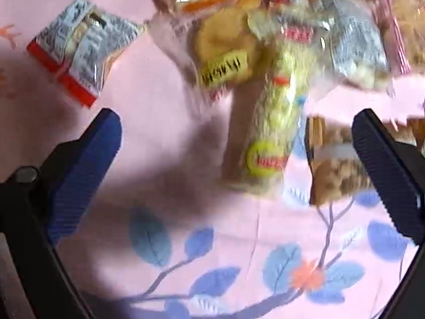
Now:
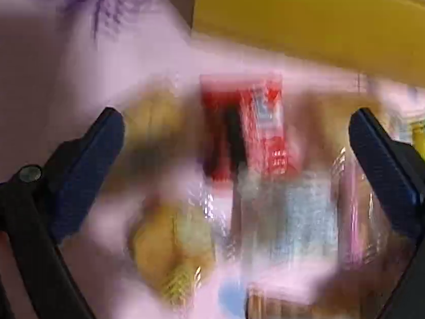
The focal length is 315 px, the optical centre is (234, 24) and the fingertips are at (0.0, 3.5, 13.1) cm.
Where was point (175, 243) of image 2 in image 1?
[244, 26]
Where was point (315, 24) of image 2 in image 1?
out of view
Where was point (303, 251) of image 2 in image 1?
[359, 63]
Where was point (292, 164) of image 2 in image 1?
out of view
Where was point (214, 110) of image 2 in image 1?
out of view
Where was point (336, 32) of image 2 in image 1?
out of view
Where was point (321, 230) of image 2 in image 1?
[370, 36]
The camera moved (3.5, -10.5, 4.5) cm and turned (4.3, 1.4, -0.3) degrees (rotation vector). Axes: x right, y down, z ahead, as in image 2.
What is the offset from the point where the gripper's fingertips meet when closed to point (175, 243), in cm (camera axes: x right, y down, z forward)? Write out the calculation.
Match in image 1: (244, 26)
Lens distortion: too large to triangulate
Depth by eye: about 15.7 cm
Right of the camera: about -3.7 cm
Down from the camera: about 13.4 cm
From the fingertips = (right, down, depth) - fingertips = (-3.7, 13.4, 15.7) - (0.0, 3.5, 13.1) = (-3.7, 9.9, 2.6) cm
Is that point where the fingertips would close? no
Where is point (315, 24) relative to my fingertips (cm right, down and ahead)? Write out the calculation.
Match in image 1: out of view, so can't triangulate
Depth by eye: about 21.3 cm
Right of the camera = (x - centre x) * depth / focal length = (315 - 234) * 21.3 / 315 = 5.5 cm
Down from the camera = (y - centre y) * depth / focal length = (24 - 24) * 21.3 / 315 = 0.0 cm
From the fingertips = (right, down, depth) - fingertips = (5.5, 0.0, 21.3) - (0.0, 3.5, 13.1) = (5.5, -3.5, 8.2) cm
Is that point where the fingertips would close? no
